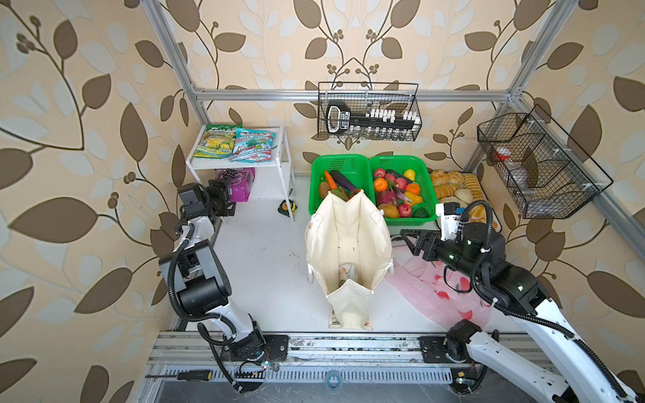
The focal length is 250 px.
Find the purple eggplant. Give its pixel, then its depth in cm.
(339, 177), 116.0 cm
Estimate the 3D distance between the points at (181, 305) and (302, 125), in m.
0.791
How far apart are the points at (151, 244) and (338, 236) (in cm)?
61.2
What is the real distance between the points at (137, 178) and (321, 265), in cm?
58.9
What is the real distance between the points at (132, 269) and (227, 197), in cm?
31.8
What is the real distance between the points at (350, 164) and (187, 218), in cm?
74.6
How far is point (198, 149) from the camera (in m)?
0.816
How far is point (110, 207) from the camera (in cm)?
61.3
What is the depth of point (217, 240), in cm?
101.0
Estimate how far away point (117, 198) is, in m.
0.629
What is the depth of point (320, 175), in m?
1.180
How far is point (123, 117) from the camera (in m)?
0.645
